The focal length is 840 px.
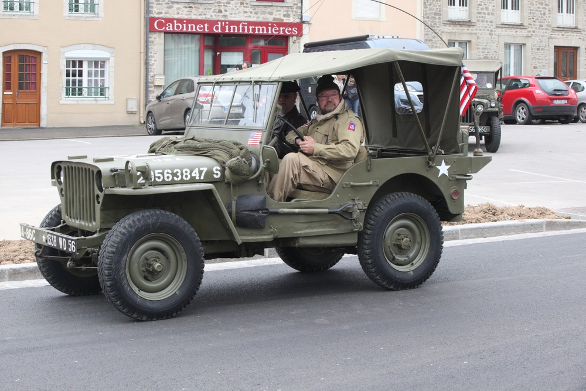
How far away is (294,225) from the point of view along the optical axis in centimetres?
673

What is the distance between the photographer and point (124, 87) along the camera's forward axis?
1085 inches

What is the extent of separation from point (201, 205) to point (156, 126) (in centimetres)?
1762

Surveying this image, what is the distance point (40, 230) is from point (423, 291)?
10.7 feet

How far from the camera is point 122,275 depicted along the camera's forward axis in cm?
588

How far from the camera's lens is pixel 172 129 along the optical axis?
23.5 meters

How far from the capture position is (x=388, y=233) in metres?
7.22

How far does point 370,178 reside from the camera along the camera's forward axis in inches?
278

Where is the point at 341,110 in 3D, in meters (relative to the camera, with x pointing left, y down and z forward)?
(-0.42, -0.73, 7.22)

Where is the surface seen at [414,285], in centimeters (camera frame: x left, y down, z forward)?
(-107, 79, 736)

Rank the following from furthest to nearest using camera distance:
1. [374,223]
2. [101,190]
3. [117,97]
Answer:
[117,97]
[374,223]
[101,190]

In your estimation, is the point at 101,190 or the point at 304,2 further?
the point at 304,2

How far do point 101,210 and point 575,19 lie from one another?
118 feet

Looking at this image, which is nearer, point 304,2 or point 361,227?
point 361,227

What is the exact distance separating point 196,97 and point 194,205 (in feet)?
5.03

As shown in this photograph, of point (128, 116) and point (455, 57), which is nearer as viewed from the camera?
point (455, 57)

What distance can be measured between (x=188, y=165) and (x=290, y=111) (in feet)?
4.98

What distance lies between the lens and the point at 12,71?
26094mm

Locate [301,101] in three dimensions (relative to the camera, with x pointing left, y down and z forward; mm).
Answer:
(-80, -890, 7887)

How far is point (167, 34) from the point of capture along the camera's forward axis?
92.3ft

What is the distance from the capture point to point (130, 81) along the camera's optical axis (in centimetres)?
2762

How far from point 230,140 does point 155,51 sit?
21.8m

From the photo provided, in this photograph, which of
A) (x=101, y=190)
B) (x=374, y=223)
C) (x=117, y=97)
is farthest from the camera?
(x=117, y=97)
